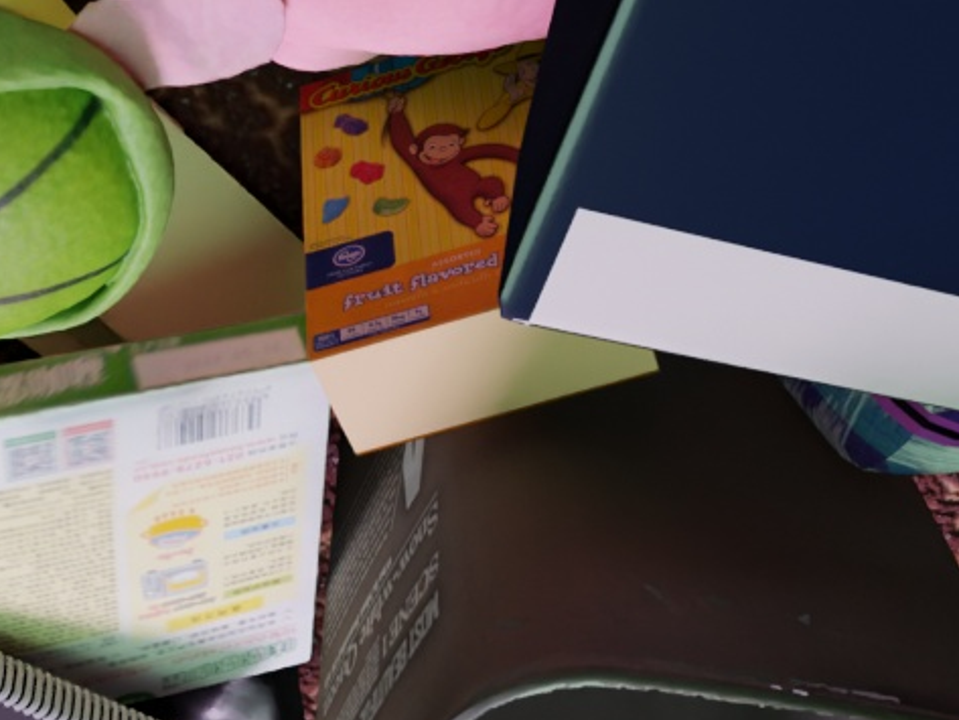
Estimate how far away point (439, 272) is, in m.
0.53
